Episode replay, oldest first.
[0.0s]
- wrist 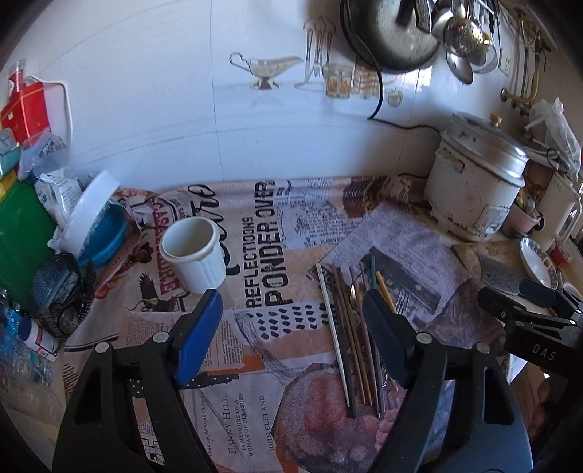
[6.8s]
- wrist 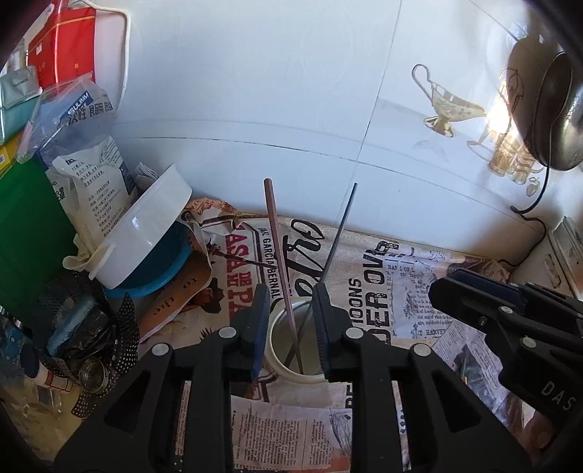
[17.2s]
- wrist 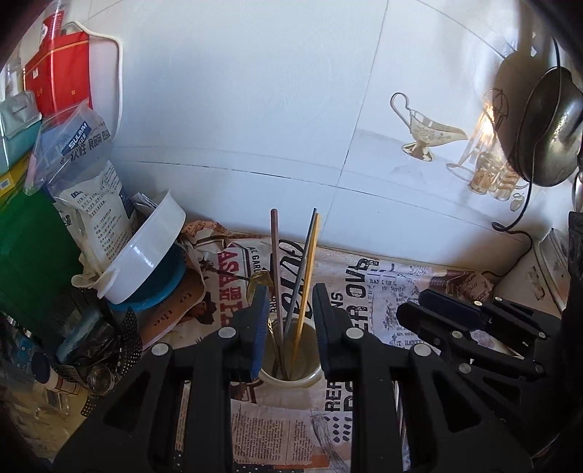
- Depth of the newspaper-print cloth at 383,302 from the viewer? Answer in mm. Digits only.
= 389
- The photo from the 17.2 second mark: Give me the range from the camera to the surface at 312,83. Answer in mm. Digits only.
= 215
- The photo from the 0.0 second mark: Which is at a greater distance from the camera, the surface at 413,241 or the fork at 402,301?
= surface at 413,241
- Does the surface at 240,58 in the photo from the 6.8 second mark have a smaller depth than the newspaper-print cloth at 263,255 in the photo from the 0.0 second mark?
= Yes
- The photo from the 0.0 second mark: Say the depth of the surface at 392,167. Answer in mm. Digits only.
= 525
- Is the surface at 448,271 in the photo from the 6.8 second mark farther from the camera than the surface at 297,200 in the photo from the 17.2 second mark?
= Yes
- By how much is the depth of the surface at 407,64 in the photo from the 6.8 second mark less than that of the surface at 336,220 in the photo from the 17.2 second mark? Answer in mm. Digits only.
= 186
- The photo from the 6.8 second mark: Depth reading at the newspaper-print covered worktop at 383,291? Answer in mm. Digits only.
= 349
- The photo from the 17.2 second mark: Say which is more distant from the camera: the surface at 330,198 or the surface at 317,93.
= surface at 330,198
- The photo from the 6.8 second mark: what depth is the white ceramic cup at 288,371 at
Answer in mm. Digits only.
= 173
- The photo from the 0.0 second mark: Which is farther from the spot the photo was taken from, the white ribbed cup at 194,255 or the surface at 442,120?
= surface at 442,120
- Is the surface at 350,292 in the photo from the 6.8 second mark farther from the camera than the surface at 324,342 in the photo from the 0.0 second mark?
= Yes
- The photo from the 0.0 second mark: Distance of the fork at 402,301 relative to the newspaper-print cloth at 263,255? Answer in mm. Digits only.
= 253
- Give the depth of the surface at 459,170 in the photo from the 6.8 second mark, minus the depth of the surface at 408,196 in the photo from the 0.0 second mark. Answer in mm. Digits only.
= -223
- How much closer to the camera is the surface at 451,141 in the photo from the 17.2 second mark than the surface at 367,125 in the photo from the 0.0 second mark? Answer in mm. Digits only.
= 203
